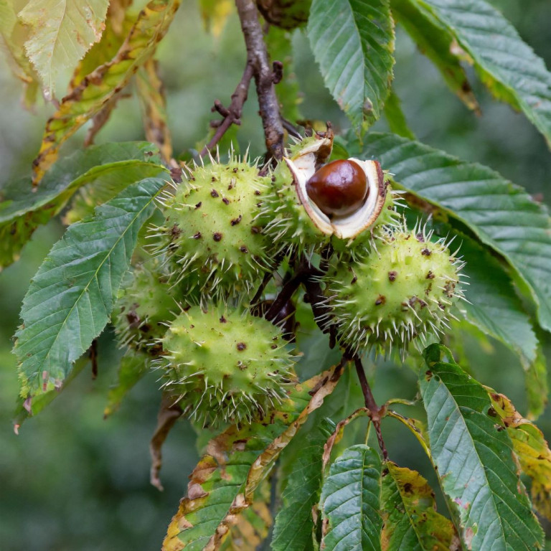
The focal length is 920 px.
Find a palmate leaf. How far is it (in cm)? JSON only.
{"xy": [78, 288], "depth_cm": 39.5}
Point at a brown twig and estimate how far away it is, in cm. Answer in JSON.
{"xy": [371, 404], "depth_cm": 40.5}
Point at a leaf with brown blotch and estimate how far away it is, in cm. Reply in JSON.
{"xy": [154, 107], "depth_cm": 56.7}
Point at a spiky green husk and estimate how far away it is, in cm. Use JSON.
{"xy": [216, 231], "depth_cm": 38.9}
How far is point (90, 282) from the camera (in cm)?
39.8
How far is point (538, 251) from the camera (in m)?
0.45
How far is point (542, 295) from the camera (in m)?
0.44
